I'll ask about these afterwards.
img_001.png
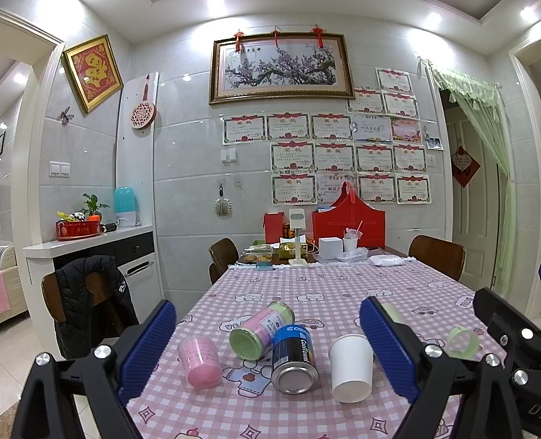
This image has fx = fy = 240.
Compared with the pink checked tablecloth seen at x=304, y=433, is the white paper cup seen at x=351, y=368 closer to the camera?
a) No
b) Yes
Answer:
a)
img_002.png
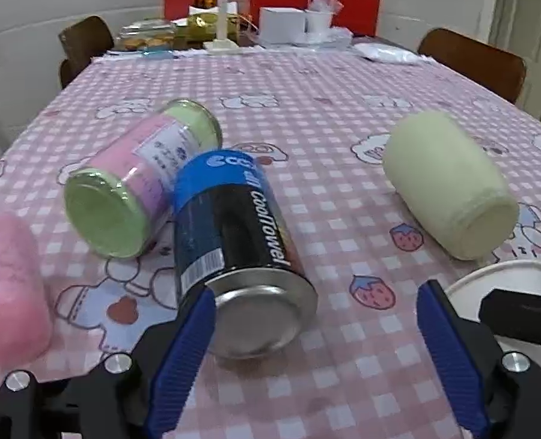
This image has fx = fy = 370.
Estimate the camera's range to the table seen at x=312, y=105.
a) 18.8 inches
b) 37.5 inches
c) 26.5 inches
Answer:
a)
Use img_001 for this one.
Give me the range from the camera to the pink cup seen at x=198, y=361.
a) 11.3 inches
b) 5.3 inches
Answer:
a)
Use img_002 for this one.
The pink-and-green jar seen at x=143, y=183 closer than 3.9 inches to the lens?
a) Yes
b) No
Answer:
b)
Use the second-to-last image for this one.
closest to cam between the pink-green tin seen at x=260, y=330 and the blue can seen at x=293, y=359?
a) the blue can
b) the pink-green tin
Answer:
a)
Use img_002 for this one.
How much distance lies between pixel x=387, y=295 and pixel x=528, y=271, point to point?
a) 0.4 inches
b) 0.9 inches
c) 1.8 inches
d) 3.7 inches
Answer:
d)
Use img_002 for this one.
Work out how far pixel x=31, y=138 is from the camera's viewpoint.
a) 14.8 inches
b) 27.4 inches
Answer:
a)
